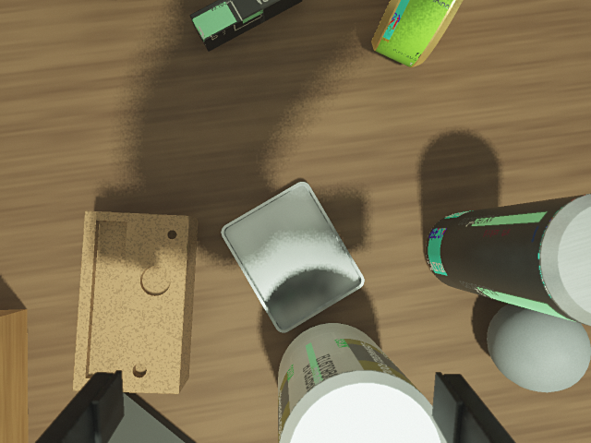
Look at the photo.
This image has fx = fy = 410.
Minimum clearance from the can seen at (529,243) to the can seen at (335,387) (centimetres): 6.2 cm
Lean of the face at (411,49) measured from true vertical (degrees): 10°
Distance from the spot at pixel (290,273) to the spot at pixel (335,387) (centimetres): 11.6 cm
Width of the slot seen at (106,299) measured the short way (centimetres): 1.9 cm
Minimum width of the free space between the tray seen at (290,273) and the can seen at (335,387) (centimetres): 0.7 cm
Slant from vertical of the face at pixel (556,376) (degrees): 63°
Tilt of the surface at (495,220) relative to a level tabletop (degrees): 90°
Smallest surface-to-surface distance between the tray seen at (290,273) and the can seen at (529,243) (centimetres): 4.6 cm
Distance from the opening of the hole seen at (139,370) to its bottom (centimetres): 0.6 cm
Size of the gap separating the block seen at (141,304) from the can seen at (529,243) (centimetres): 15.8 cm
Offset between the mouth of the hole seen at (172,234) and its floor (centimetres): 0.7 cm
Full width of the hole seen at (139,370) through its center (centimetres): 0.9 cm
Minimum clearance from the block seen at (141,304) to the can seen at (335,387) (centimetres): 6.0 cm
